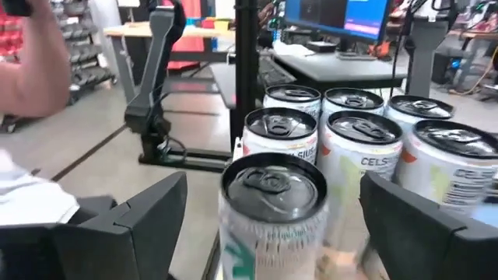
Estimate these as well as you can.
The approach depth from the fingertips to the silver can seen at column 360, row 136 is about 66mm.
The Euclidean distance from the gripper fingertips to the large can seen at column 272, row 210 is 12mm.
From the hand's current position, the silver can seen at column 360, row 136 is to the right.
